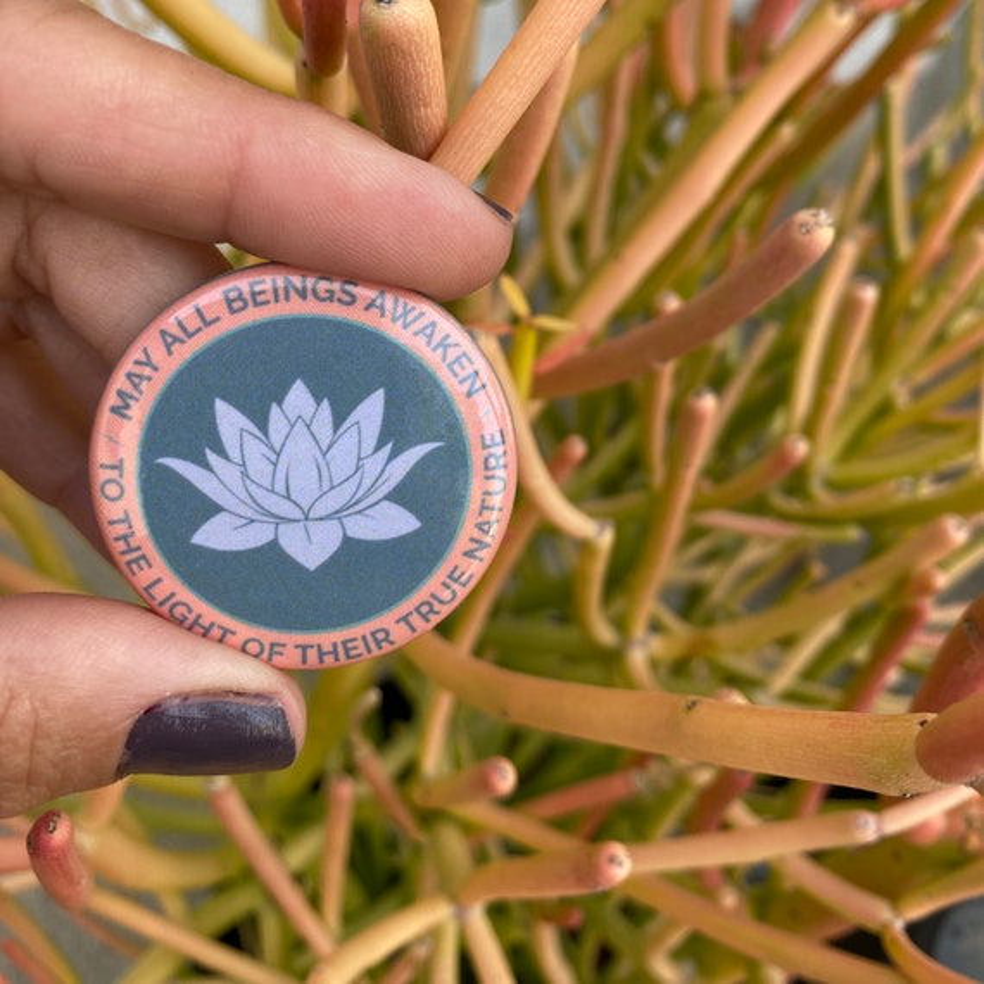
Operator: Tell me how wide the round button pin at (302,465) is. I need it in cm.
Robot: 3.8 centimeters.
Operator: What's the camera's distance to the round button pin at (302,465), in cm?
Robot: 14.7 centimeters.
